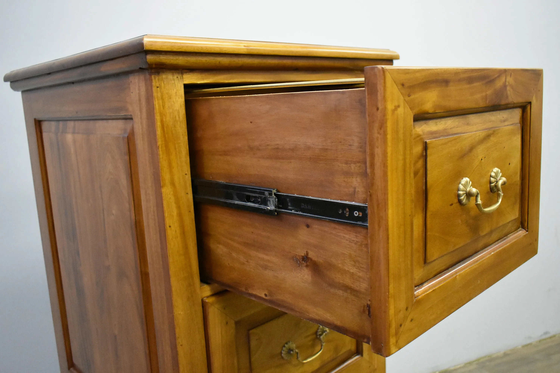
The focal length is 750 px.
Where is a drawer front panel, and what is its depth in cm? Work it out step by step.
Position in the image: (448, 189)
Edges: (392, 353), (475, 69)
Span in the image = √((475 - 392)² + (353 - 69)²) = 296 px
True span ≈ 39.3 cm
Depth = focal length · true span / span in the image = 750 · 39.3 / 296 = 99.6 cm
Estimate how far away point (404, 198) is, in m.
0.925
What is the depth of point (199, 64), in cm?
113.0
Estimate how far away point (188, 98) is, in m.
1.174
